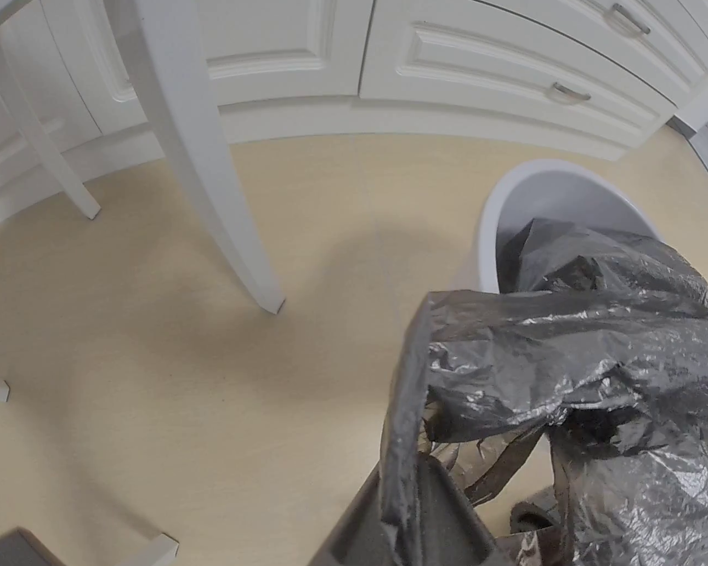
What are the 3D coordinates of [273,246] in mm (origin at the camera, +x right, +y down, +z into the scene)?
(-112, -51, 395)

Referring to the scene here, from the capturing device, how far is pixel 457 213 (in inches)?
17.54

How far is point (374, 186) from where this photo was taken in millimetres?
451

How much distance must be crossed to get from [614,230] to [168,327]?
0.51m

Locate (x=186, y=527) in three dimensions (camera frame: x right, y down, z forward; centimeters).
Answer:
(-21.3, 27.4, 24.2)

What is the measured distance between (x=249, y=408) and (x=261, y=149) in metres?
0.40

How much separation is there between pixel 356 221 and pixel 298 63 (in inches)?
9.53

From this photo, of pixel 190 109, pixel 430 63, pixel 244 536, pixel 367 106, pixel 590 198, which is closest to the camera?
pixel 190 109

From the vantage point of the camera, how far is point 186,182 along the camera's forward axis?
153 mm

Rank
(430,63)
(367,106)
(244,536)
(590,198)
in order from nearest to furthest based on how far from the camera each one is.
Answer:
(590,198), (244,536), (430,63), (367,106)

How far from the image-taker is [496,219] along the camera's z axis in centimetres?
14.1

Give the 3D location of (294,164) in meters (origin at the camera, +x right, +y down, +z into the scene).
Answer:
(-0.100, -0.192, 0.454)

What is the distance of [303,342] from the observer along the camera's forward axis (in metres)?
0.35

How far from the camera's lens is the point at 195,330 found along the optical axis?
343 mm

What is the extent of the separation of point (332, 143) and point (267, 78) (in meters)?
0.16

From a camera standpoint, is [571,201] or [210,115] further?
[571,201]

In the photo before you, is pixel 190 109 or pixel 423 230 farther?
pixel 423 230

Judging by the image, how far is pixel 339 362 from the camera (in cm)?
33.9

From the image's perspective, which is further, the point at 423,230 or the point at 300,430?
the point at 423,230

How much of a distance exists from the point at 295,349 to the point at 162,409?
0.610 ft

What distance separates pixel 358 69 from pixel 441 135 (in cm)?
22.8

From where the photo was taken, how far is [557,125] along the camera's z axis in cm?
48.7

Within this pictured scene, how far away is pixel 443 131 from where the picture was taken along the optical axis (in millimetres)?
510
